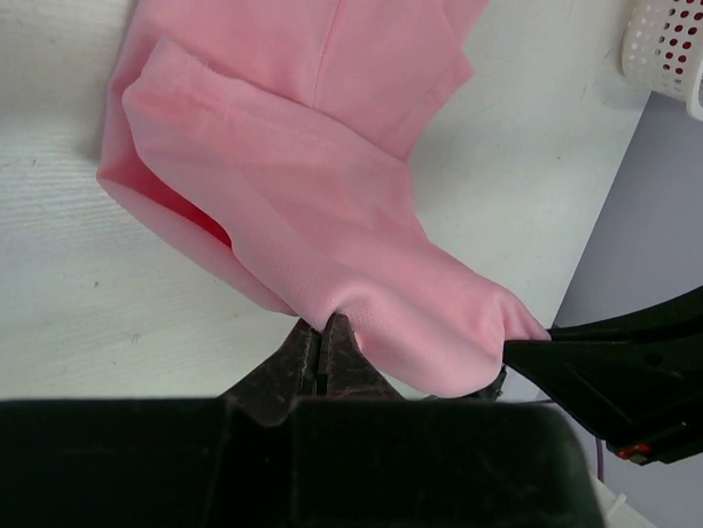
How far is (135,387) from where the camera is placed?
282 mm

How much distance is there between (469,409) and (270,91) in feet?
0.81

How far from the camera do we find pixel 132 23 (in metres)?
0.20

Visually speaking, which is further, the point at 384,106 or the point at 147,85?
the point at 384,106

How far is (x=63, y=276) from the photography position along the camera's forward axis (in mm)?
225

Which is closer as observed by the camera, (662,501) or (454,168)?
(454,168)

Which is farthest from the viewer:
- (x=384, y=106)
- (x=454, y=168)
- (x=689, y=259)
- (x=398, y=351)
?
(x=689, y=259)

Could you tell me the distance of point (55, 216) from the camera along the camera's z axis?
8.30 inches

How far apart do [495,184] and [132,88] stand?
34.6 centimetres

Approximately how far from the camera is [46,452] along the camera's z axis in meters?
0.03

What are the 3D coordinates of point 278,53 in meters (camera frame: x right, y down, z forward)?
(-0.039, -0.112, 0.241)

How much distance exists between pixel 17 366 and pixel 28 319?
0.03 m

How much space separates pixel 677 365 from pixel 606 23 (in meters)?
0.37

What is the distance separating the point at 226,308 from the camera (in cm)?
30.1

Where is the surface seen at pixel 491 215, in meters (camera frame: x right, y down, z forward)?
(0.145, -0.050, 0.469)

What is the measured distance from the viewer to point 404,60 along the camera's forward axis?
0.30 meters

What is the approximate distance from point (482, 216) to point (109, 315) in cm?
34.9

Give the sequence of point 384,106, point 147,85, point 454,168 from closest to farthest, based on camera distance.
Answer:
1. point 147,85
2. point 384,106
3. point 454,168

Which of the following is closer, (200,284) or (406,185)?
(200,284)

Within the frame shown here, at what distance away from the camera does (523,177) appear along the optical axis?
476 millimetres

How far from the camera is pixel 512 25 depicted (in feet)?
1.18

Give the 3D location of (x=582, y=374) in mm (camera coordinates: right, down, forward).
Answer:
(132, 64, 258)

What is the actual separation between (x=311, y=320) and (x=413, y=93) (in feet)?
0.77
